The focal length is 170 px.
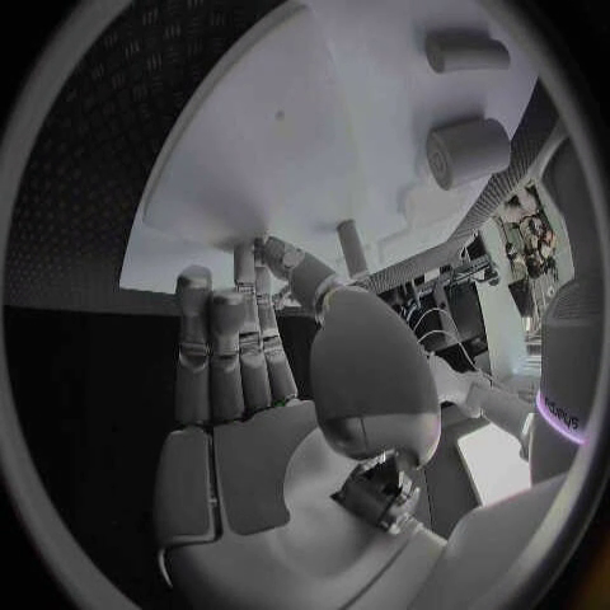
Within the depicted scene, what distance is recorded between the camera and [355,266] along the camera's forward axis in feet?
0.407

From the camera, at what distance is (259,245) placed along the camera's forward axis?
11.9 centimetres
